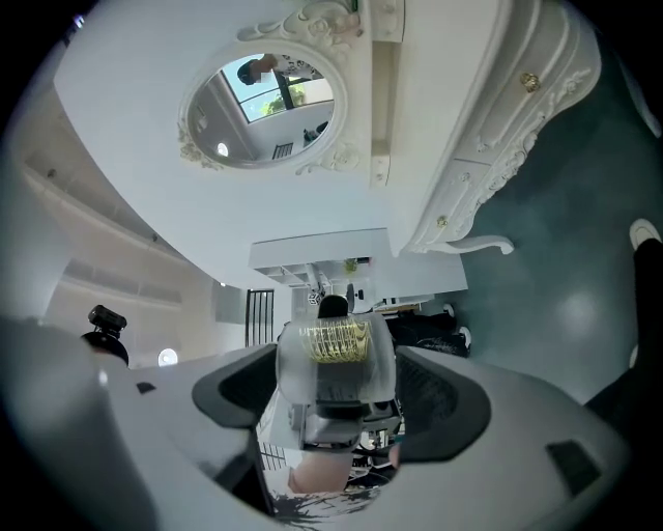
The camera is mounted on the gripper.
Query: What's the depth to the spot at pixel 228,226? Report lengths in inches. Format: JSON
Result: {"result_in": 43.4}
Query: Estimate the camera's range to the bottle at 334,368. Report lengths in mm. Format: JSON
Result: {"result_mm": 93}
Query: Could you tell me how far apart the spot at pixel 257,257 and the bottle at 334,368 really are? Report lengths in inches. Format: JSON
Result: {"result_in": 58.8}
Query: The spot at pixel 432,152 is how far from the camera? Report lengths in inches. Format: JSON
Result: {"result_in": 10.4}
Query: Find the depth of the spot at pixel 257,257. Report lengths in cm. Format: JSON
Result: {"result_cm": 139.6}
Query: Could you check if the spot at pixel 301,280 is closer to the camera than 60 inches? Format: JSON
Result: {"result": false}
